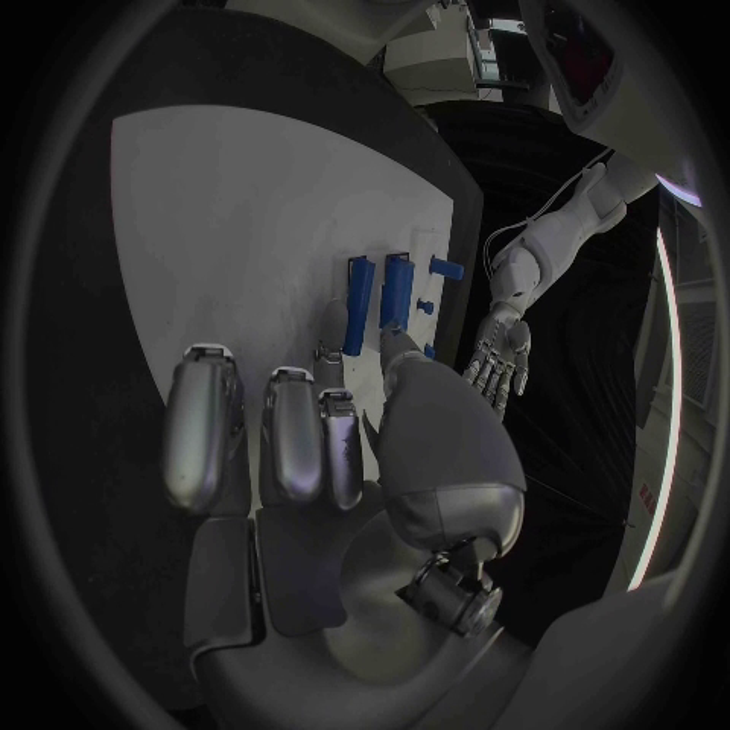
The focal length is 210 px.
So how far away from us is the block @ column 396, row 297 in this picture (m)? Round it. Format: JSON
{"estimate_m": 0.16}
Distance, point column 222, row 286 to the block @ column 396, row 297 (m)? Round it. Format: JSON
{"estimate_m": 0.12}
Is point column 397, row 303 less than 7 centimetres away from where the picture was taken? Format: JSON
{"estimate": false}
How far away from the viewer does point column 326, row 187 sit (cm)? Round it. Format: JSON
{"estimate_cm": 11}
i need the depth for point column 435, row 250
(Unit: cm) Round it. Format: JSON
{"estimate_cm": 27}
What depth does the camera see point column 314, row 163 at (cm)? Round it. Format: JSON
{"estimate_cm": 10}
